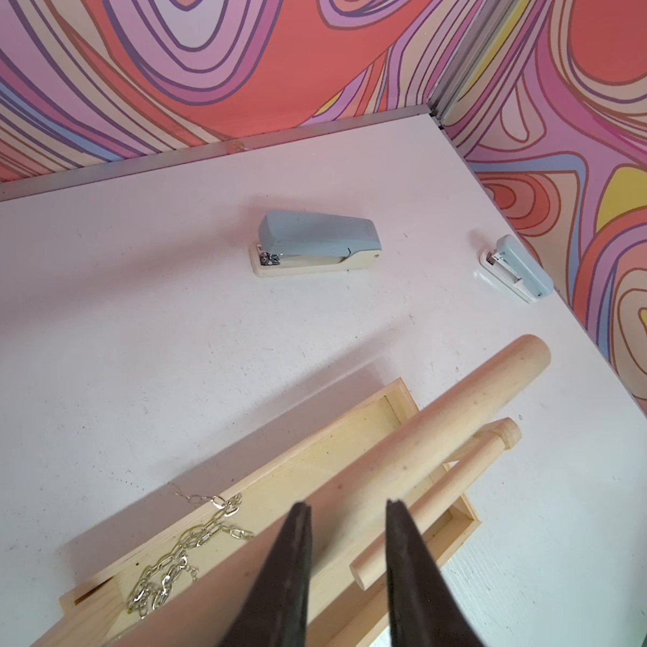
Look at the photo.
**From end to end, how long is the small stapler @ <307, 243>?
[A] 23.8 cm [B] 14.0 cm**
[B]

